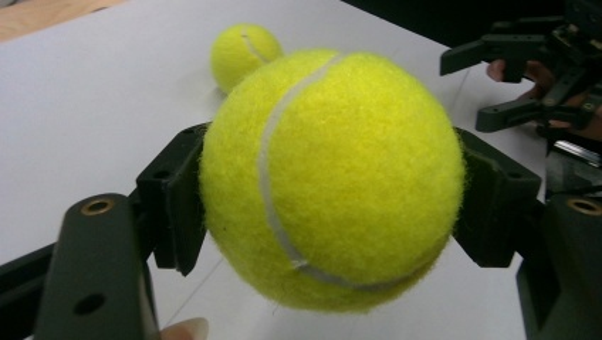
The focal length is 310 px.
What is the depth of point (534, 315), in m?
0.07
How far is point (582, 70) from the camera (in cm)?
23.7
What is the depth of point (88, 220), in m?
0.07
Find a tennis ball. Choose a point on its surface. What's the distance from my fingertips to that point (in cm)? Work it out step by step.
Where the fingertips would meet: at (314, 156), depth ≈ 10.8 cm
Tennis ball: at (331, 177), depth ≈ 6.6 cm
Forward = object depth - fingertip depth = 6.6 - 10.8 = -4.2 cm
Right of the fingertips ≈ 0.2 cm
Down from the fingertips ≈ 0.6 cm
Distance = √(forward² + right² + down²) = √((-4.2)² + 0.2² + 0.6²) = 4.2 cm
